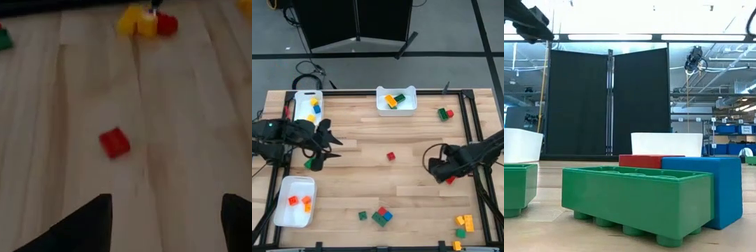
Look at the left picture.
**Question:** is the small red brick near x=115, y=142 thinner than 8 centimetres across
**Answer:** Yes

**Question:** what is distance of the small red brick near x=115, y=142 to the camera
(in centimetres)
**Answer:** 38.3

